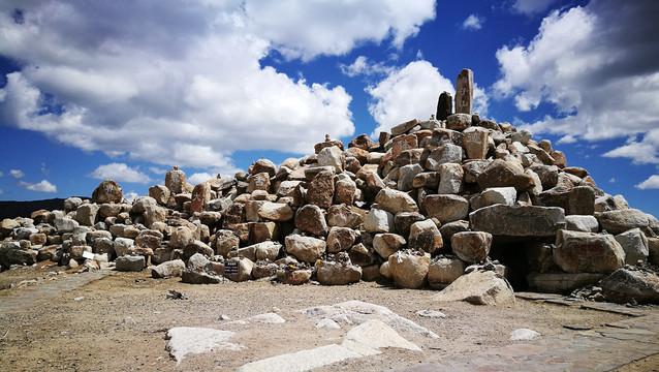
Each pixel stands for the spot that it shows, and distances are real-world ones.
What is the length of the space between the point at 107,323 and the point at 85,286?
3.91m

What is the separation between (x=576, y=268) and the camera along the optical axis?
273 inches

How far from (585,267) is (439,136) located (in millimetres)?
5986

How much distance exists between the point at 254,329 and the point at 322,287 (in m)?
3.84

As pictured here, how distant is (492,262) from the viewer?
24.0 ft

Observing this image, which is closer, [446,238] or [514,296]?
[514,296]

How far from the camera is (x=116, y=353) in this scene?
371cm

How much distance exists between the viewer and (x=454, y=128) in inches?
577

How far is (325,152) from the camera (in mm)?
12523

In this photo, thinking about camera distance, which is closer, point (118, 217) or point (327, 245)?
point (327, 245)

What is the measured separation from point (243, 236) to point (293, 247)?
193 centimetres

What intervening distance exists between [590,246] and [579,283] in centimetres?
65

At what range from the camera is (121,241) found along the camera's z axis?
11398mm

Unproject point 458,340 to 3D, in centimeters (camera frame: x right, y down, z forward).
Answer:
(130, 156, 411)

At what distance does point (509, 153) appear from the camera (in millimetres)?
12375

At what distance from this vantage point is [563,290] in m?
7.02

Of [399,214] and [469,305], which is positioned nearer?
[469,305]

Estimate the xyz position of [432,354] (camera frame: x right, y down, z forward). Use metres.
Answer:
(0.90, 1.47, 3.55)

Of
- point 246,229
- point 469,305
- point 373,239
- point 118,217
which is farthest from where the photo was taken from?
point 118,217

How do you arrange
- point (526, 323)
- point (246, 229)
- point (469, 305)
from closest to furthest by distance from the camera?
point (526, 323), point (469, 305), point (246, 229)

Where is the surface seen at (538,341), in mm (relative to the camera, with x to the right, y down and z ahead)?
(2058, 1530, 4008)

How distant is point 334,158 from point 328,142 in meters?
4.16

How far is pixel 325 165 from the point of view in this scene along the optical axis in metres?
12.1
